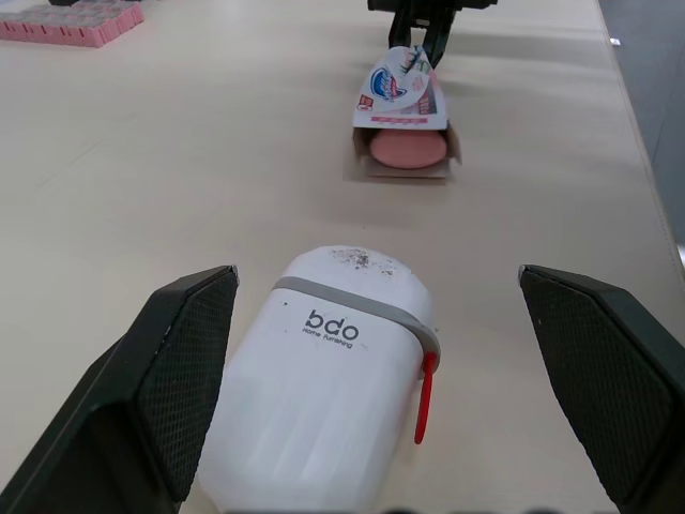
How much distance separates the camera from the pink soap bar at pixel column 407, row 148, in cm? The depth is 26.7 centimetres.
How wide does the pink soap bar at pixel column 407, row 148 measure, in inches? My estimate is 0.9 inches.
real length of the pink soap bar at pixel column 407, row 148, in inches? Looks like 1.9 inches.
